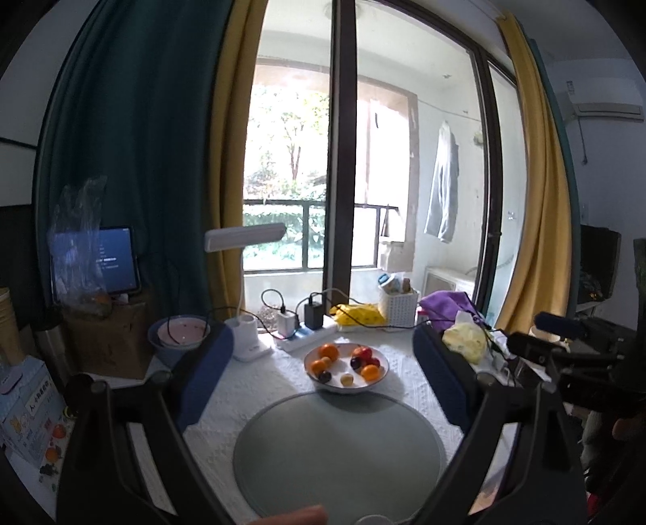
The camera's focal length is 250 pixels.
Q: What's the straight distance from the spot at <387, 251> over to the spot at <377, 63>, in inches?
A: approx 72.9 inches
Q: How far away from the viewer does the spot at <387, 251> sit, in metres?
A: Close to 2.381 metres.
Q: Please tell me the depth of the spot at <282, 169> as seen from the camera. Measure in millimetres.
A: Approximately 696 millimetres.
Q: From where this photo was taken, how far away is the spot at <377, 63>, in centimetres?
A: It's about 71.2 centimetres away.
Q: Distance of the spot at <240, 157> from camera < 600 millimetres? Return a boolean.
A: true
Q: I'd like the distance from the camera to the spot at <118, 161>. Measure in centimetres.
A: Its depth is about 40.4 centimetres.
